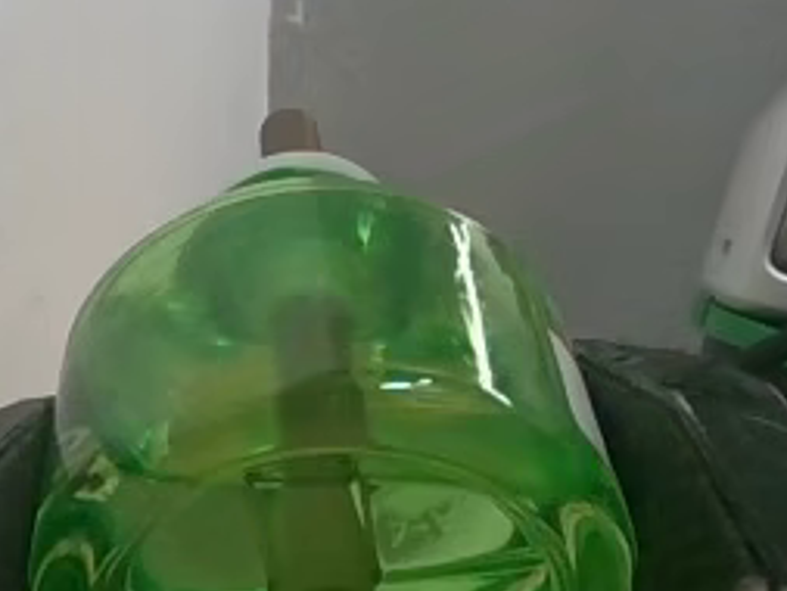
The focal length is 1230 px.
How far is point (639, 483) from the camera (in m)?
0.09
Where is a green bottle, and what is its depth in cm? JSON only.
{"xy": [331, 549], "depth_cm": 8.7}
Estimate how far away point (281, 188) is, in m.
0.10
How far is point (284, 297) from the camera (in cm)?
9.3
